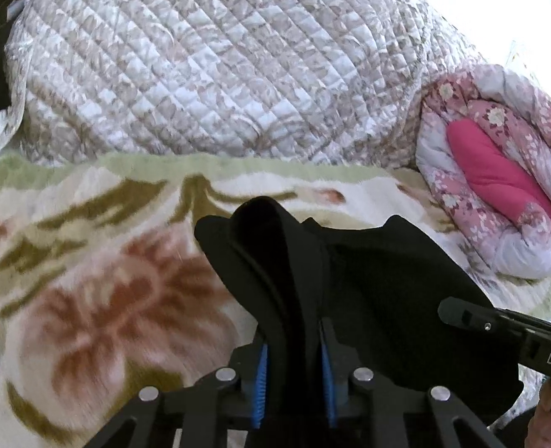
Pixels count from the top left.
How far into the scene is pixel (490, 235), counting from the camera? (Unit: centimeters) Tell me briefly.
Pixel (490, 235) appears at a camera distance of 36.5 centimeters.
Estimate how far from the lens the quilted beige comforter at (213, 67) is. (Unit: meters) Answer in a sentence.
The depth of the quilted beige comforter at (213, 67) is 0.368 meters.
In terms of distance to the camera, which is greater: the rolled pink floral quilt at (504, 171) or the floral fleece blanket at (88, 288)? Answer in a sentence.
Comparing the floral fleece blanket at (88, 288) and the rolled pink floral quilt at (504, 171), the more distant object is the rolled pink floral quilt.
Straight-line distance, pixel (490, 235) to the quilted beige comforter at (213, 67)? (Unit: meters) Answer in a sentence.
In the real scene, pixel (490, 235) and the quilted beige comforter at (213, 67) are separated by 0.589 meters, point to point.
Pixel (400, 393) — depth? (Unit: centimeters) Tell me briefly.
Measured from the camera, pixel (400, 393) is 5.8 centimeters away.
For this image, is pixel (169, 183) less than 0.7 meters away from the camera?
Yes
